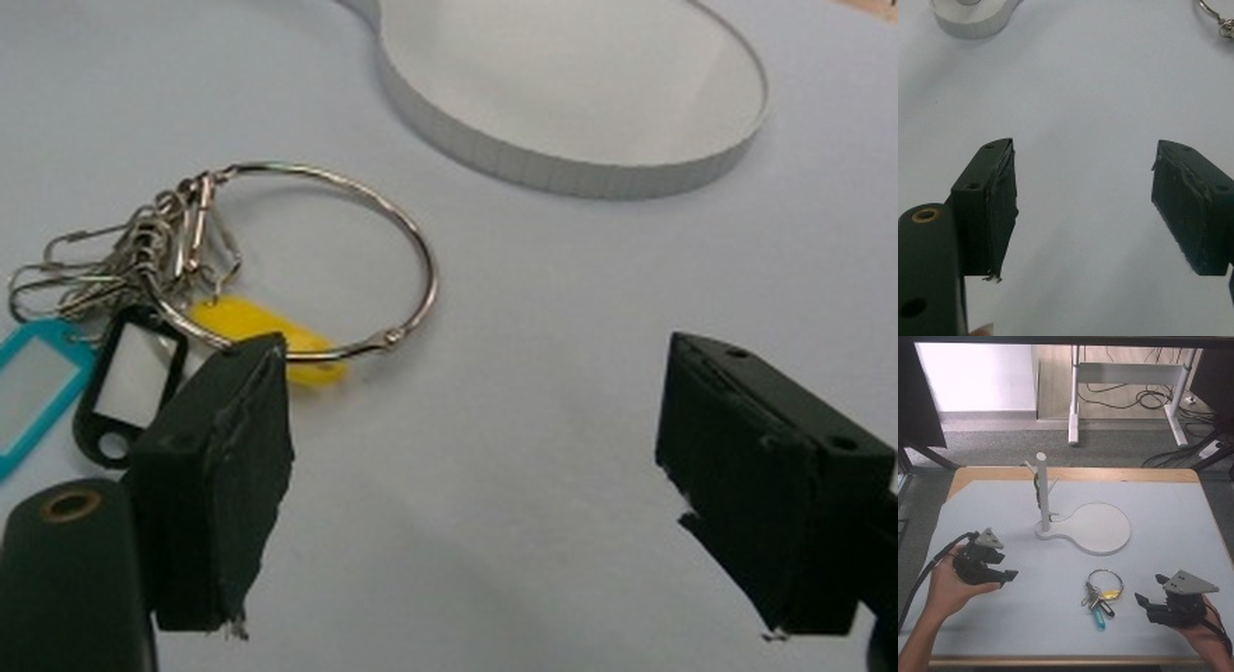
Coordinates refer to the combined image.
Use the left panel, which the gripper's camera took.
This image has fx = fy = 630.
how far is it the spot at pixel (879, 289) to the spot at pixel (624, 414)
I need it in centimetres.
around 11.6 centimetres

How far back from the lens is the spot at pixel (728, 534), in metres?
around 0.084 metres

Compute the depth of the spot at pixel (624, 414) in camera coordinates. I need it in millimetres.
around 183 millimetres

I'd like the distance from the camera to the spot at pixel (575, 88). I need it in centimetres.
around 25.5 centimetres

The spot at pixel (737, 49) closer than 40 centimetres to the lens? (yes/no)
yes

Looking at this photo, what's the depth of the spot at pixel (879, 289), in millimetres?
around 226 millimetres

